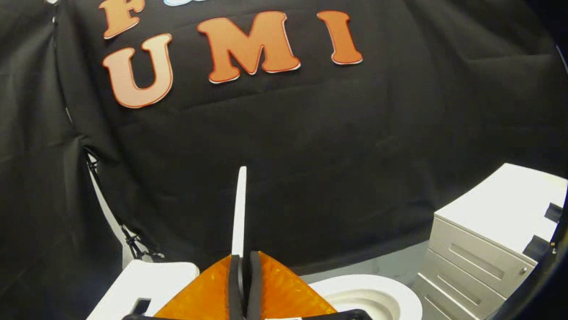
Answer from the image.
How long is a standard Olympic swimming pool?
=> A standard Olympic swimming pool is 50 metres long.
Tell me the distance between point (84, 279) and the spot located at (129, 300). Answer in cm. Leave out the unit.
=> 80.2
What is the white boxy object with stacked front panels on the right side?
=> It is a white drawer cabinet.
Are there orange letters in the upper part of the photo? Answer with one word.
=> Yes
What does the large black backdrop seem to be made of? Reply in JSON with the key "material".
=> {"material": "fabric"}
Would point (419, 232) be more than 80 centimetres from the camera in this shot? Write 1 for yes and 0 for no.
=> 1
